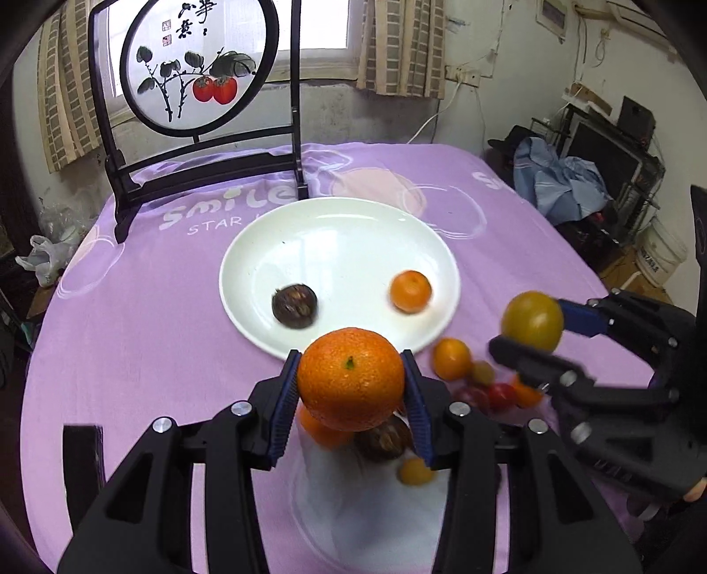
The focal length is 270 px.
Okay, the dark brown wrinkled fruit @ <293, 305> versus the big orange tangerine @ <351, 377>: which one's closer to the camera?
The big orange tangerine is nearer the lens.
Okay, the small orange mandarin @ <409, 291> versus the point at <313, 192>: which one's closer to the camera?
The small orange mandarin @ <409, 291> is nearer the lens.
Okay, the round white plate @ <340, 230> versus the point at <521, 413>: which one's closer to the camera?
The point at <521, 413> is nearer the lens.
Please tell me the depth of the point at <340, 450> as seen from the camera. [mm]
It's 189 mm away.
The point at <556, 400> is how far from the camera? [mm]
80 mm from the camera.
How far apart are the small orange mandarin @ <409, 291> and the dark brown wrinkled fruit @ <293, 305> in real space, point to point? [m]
Roughly 0.108 m in a straight line.
